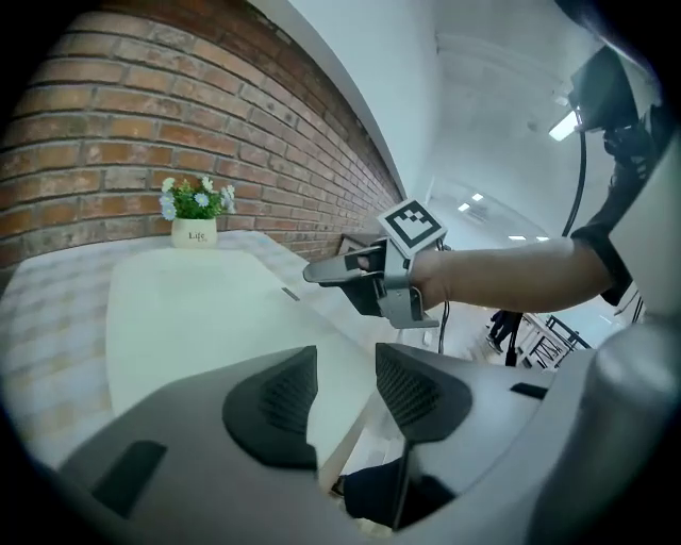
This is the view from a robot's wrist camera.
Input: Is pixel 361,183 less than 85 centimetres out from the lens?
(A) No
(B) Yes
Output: (A) No
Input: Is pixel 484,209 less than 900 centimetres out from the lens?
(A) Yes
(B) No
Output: (A) Yes
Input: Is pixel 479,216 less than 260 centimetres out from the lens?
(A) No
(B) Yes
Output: (A) No
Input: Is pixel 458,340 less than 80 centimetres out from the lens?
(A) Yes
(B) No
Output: (B) No
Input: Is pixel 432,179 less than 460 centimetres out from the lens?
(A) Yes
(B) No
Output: (A) Yes
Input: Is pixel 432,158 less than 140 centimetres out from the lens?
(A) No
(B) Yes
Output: (A) No
